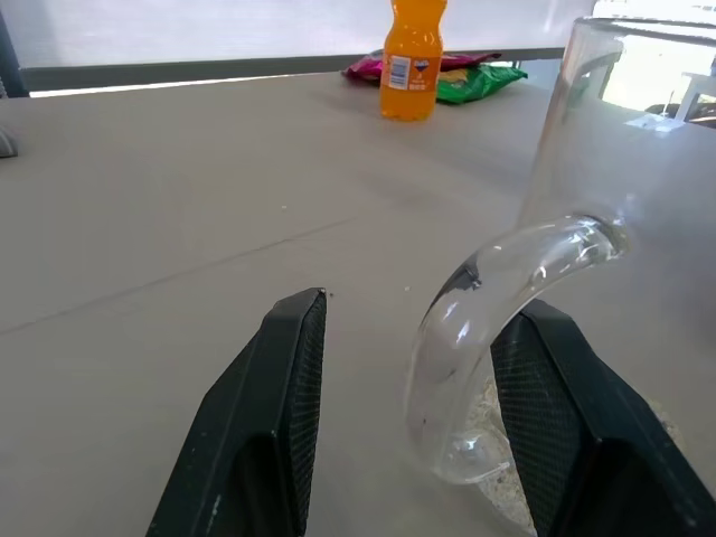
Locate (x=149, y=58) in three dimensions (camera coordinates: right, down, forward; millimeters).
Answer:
(-320, -324, 663)

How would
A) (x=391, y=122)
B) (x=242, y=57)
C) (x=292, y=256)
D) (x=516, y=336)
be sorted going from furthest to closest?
1. (x=242, y=57)
2. (x=391, y=122)
3. (x=292, y=256)
4. (x=516, y=336)

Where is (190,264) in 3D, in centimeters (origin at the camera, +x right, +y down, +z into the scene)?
(-8.8, -0.3, 23.0)

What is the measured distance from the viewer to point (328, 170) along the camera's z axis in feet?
1.162

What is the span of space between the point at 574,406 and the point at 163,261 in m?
0.216

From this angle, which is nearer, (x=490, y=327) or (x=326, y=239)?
(x=490, y=327)

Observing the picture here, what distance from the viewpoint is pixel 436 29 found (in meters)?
0.452

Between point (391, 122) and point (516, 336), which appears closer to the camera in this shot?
point (516, 336)

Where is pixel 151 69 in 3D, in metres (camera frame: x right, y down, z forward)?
(-0.318, -0.309, 0.668)

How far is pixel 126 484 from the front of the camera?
126mm

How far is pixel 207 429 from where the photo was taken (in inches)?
2.42

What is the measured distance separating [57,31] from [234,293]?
60.8cm

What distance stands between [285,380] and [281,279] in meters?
0.162

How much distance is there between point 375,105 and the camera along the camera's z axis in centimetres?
54.0

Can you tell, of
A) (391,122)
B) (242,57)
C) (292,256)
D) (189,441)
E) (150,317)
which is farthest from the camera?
(242,57)

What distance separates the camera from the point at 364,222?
0.284 meters

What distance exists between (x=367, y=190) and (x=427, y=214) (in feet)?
0.174

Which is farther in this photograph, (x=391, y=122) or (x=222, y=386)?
(x=391, y=122)

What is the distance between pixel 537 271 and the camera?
0.085 m

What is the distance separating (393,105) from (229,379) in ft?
1.528

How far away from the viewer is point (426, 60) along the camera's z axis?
1.487 ft

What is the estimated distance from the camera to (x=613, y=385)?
6.4 cm

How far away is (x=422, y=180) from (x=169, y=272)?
0.203 meters
